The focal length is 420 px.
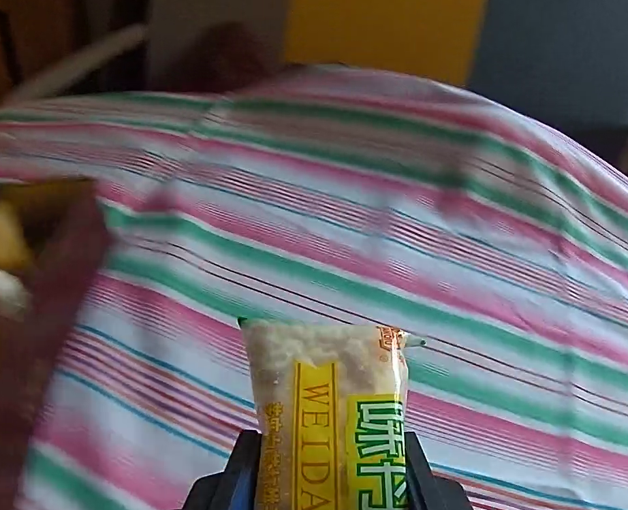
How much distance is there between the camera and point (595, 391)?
22.6 cm

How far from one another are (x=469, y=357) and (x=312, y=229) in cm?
14.5

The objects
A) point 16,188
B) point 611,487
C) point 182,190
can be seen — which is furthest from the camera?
point 182,190

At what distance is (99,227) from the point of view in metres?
0.257

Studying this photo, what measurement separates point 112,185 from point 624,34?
3.062 feet

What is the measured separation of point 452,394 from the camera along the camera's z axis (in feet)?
0.728

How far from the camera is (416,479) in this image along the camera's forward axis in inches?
3.38

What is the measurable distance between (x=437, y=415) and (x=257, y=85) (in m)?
0.419

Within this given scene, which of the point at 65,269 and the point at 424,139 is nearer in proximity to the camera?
the point at 65,269

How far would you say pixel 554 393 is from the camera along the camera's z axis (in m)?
0.225

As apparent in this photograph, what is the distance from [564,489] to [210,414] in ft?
0.676

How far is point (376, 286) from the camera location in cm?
27.5

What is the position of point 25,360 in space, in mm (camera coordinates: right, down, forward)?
(-148, 46, 172)

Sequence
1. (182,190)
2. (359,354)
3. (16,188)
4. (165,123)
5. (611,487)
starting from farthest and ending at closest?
(165,123)
(182,190)
(16,188)
(611,487)
(359,354)

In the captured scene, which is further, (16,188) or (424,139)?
(424,139)

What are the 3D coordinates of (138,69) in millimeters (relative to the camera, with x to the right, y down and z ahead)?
(-462, -517, 977)

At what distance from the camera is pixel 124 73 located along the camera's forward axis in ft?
3.228

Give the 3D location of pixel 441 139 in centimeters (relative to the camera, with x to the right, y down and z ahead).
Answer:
(11.2, -10.6, 35.4)

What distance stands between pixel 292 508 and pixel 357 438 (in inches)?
0.93

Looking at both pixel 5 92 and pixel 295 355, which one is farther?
pixel 5 92

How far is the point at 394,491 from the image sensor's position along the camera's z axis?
0.085 metres

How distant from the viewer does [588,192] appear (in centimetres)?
34.2

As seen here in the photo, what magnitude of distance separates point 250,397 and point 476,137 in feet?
0.948
